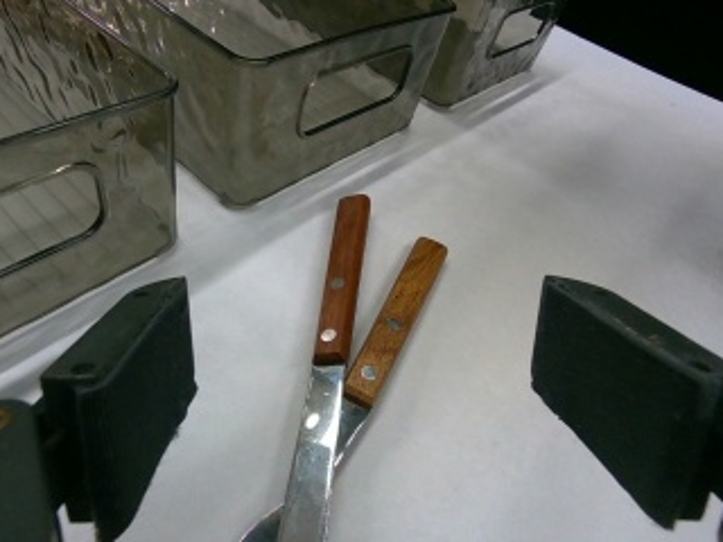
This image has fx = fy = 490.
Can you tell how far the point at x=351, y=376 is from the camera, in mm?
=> approx. 177 mm
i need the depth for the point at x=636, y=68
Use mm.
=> approx. 503 mm
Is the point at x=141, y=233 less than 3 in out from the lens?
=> no
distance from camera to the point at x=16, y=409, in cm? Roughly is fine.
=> approx. 6 cm
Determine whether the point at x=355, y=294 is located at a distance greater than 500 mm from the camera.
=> no
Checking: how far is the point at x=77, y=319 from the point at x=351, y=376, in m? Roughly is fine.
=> approx. 0.10 m
